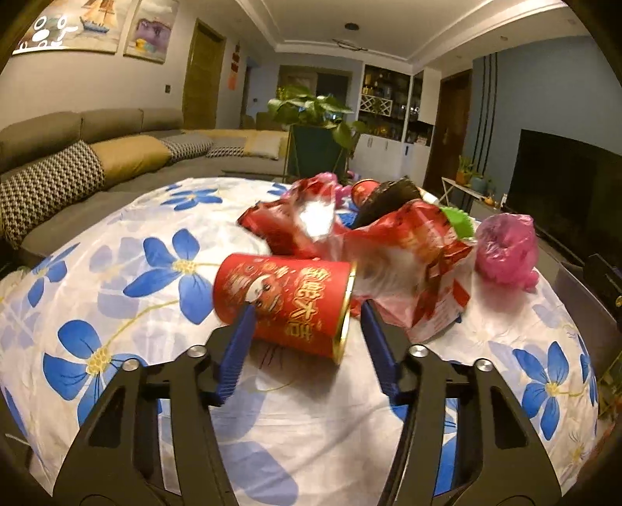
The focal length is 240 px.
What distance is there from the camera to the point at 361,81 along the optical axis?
3.970 metres

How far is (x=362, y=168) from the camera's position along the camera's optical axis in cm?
474.1

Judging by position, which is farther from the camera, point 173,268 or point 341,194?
point 341,194

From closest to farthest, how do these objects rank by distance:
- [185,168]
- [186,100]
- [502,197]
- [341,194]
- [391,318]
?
[391,318] → [341,194] → [185,168] → [502,197] → [186,100]

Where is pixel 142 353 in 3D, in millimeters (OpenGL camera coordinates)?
(-106, -66, -111)

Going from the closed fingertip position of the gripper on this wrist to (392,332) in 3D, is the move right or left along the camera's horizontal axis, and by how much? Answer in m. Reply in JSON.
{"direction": "right", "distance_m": 0.033}

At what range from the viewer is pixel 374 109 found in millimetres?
4224

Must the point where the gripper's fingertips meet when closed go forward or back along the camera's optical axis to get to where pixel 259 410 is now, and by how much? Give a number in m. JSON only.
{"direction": "back", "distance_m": 0.026}

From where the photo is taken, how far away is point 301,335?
11.6 cm

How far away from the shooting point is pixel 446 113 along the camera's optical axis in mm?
3181

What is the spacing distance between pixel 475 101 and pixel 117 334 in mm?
3904

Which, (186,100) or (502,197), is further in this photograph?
(186,100)

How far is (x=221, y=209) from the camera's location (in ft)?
0.948

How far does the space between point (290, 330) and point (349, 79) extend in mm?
5338

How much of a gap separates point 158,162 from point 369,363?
1.746m

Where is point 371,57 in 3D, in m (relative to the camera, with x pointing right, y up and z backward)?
(1.297, 3.948, -3.606)

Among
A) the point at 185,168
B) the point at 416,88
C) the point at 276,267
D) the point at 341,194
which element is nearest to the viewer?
the point at 276,267

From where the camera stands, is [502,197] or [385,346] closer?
[385,346]

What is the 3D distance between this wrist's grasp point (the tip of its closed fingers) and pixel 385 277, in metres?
0.065

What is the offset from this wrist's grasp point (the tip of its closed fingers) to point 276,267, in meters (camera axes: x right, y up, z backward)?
(-0.018, 0.024, -0.002)

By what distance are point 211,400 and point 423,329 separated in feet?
0.494

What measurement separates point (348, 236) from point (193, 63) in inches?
128.43

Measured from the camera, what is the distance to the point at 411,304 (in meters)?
0.147

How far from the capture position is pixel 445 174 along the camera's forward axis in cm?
334.0

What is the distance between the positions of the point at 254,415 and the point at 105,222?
0.307 m

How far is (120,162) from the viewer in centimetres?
99.9

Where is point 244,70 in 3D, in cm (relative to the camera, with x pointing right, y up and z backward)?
(-120.5, 331.9, -339.3)
